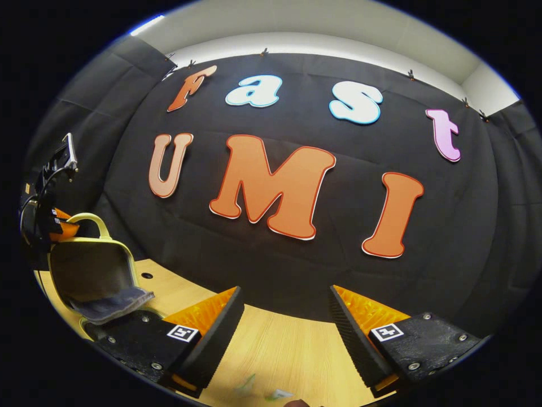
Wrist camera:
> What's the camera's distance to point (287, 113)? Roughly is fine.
537mm.
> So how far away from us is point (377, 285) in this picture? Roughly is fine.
462mm.
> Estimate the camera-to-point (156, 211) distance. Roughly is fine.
681mm.
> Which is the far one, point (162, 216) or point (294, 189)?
Point (162, 216).
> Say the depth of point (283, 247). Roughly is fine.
530mm.
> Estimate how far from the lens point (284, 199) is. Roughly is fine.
527mm.
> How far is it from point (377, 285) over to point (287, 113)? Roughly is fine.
683mm.
